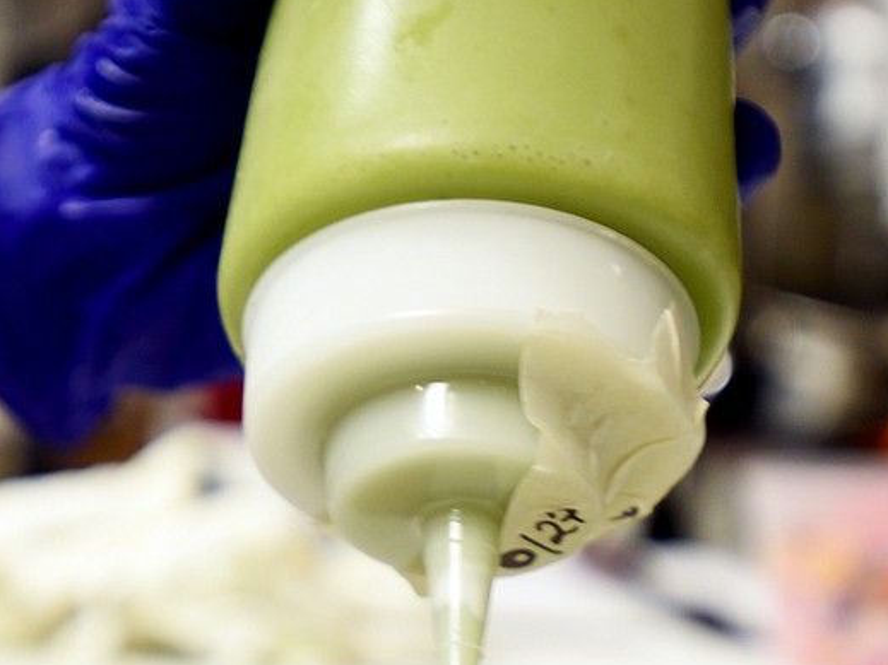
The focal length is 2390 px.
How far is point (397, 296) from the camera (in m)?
0.339
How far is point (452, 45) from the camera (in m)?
0.348
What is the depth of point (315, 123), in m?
0.355
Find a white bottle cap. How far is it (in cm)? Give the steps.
Pixel: (437, 376)
Endpoints: (313, 517), (582, 221)
Apparent span = √((582 − 313)² + (517 − 221)²) = 400 px
Physical span ≈ 5.8 cm
Depth = focal length × physical span / apparent span = 2390 × 5.8 / 400 = 34.7 cm
